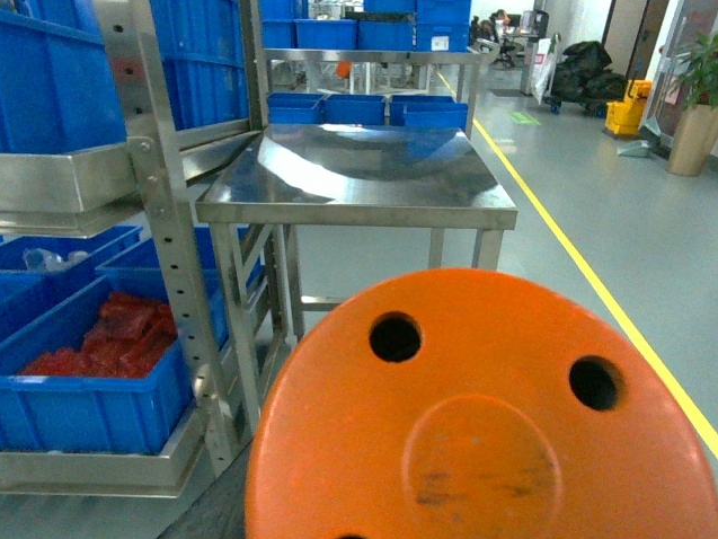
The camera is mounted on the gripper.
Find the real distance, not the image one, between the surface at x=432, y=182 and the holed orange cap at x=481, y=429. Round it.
Approximately 84 cm

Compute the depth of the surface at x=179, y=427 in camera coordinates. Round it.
Approximately 88 cm

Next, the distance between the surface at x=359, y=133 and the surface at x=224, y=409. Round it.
Approximately 78 cm

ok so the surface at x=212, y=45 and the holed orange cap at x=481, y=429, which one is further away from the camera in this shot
The surface at x=212, y=45

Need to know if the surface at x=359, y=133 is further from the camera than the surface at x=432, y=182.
Yep

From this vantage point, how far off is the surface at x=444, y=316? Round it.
Approximately 8 cm

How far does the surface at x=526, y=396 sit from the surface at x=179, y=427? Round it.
Approximately 94 cm

